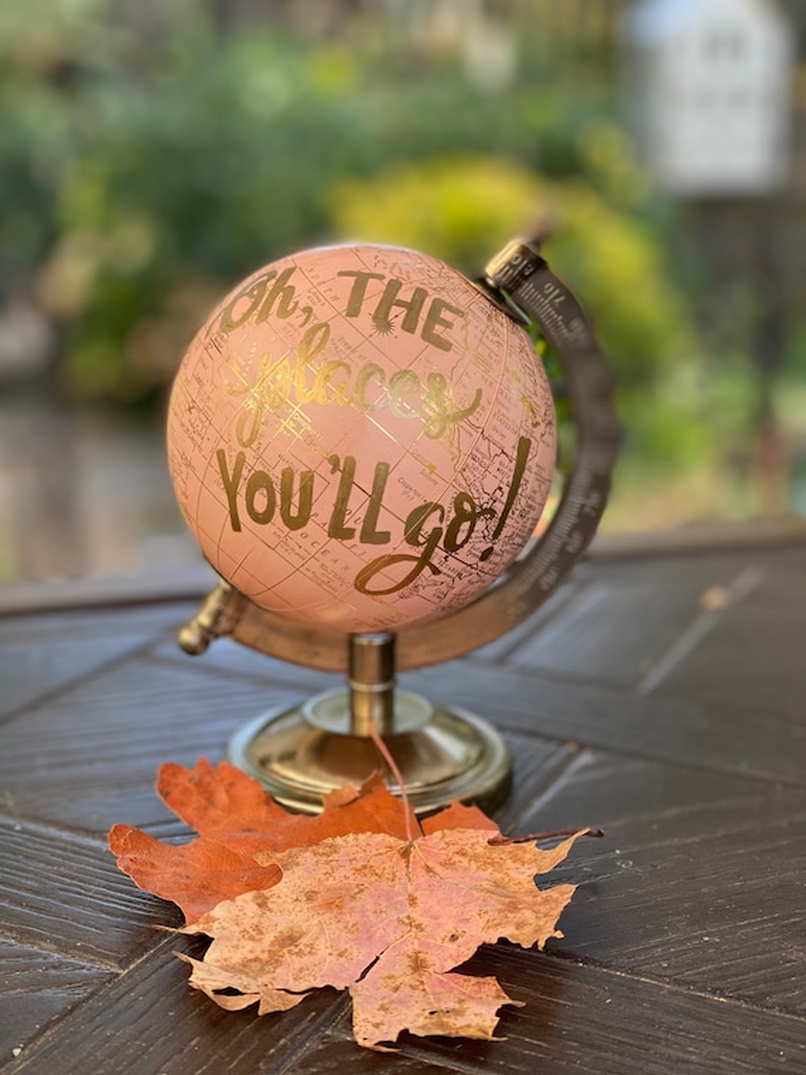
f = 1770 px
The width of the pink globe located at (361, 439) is 119mm.
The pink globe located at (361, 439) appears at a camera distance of 529mm.
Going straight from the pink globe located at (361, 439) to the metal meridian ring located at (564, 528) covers 120mm.
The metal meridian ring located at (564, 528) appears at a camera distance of 624mm.
